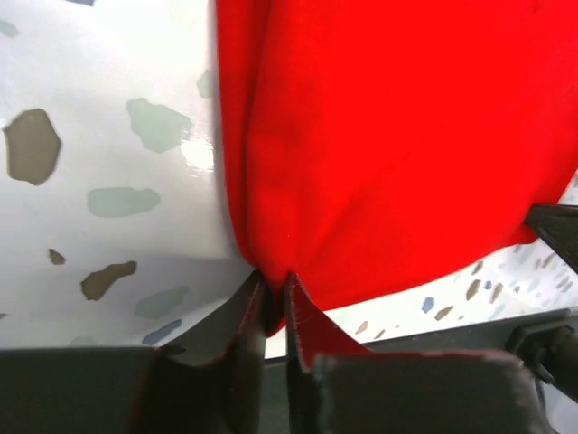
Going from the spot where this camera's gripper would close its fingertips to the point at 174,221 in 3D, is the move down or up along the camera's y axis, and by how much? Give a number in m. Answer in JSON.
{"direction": "up", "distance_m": 0.024}

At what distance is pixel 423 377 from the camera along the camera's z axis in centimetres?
3.2

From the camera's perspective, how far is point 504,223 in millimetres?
221

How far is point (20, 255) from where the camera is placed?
0.334 ft

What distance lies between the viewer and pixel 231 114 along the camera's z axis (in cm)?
11.3

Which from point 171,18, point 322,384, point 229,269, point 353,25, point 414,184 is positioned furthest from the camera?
point 414,184

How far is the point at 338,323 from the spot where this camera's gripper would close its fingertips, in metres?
0.065

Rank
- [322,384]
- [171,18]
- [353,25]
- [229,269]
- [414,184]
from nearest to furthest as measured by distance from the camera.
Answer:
[322,384]
[171,18]
[353,25]
[229,269]
[414,184]

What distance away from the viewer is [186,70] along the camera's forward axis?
0.339 ft

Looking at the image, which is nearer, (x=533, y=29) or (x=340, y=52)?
(x=340, y=52)

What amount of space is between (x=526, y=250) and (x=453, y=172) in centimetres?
15.4

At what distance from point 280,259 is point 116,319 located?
0.063 meters

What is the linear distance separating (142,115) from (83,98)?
0.015 meters

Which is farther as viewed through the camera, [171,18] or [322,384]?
[171,18]

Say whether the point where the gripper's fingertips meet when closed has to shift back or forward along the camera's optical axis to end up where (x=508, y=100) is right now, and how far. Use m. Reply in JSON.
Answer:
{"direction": "forward", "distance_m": 0.026}

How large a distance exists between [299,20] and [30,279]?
0.372 ft

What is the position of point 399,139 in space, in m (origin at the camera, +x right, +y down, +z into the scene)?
(0.045, -0.034, 0.151)

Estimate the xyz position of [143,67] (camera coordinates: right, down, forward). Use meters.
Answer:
(-0.042, -0.042, 0.097)

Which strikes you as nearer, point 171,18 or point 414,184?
point 171,18

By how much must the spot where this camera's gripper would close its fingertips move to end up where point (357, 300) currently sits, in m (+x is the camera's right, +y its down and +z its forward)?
(0.040, 0.017, 0.034)

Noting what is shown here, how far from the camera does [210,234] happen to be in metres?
0.131

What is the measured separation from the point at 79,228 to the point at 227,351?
0.068 metres

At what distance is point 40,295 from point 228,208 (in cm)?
6.5

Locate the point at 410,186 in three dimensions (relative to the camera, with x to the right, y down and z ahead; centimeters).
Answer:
(5.5, -1.6, 16.8)

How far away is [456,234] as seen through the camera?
202 mm

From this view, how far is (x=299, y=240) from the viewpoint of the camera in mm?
141

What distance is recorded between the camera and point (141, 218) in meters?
0.115
